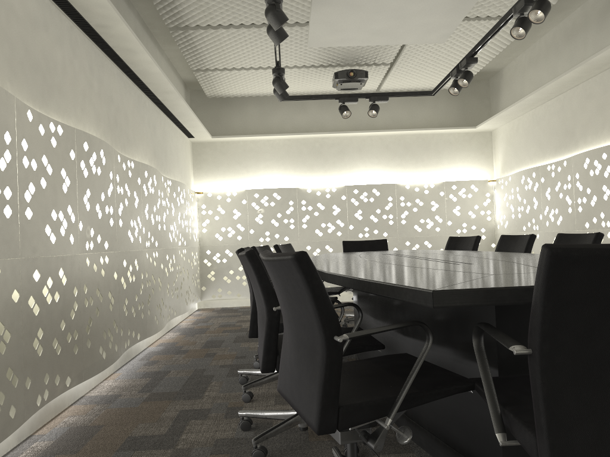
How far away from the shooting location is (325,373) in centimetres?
128

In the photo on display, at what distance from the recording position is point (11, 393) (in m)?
1.99

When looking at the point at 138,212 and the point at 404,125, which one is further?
the point at 404,125

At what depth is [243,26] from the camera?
4.23 metres

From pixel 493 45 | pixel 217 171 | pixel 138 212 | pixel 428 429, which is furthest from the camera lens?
pixel 217 171

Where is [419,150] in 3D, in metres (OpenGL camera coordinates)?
(1.42, 0.96, -6.52)

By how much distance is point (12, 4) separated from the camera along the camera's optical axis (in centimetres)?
226

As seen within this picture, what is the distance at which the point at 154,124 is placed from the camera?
4.63 m

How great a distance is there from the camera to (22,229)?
7.02 feet

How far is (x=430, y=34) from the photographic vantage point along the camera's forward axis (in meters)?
3.62

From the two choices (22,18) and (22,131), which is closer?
(22,131)

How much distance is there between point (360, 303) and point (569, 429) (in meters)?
1.81

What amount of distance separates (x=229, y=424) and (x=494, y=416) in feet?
4.54

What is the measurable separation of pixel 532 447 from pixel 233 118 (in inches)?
230

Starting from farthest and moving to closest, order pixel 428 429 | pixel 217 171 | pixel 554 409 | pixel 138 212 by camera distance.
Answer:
pixel 217 171 → pixel 138 212 → pixel 428 429 → pixel 554 409

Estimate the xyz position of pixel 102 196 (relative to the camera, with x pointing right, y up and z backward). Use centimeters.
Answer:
(-125, 20, -326)

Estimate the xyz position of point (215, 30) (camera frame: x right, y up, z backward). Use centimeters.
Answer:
(-72, 159, -422)

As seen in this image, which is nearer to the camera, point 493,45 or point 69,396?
point 69,396

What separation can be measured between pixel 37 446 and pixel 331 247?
446 centimetres

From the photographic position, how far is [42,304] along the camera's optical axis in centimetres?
227

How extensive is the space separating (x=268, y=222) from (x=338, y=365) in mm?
5068

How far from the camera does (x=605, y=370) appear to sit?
101 centimetres

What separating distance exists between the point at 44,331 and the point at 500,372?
1.86 m
